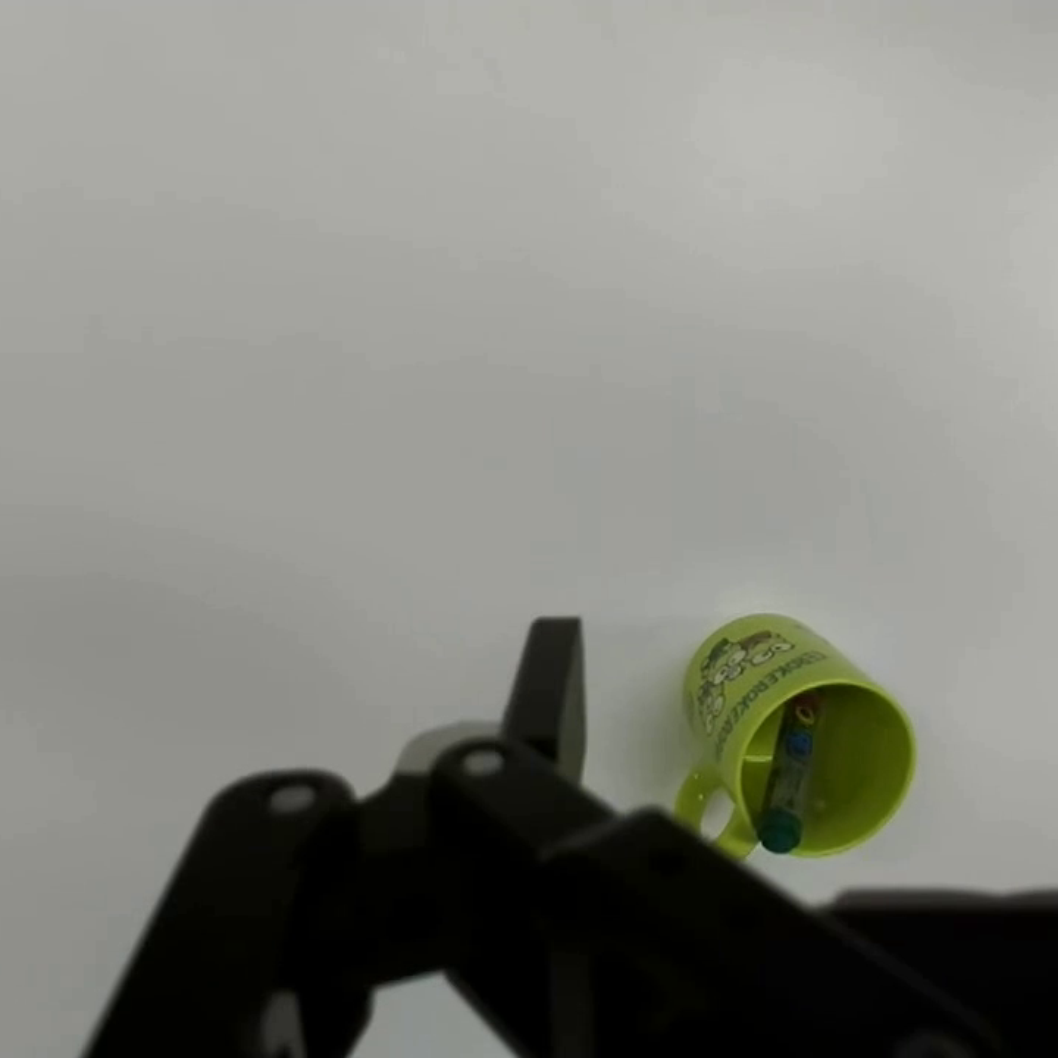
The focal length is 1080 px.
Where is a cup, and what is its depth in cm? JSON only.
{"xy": [766, 663], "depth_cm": 49.0}
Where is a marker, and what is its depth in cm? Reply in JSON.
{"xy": [779, 825], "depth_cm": 45.6}
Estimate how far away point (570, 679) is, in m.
0.14
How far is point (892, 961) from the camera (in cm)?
8.0
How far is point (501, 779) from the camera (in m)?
0.11
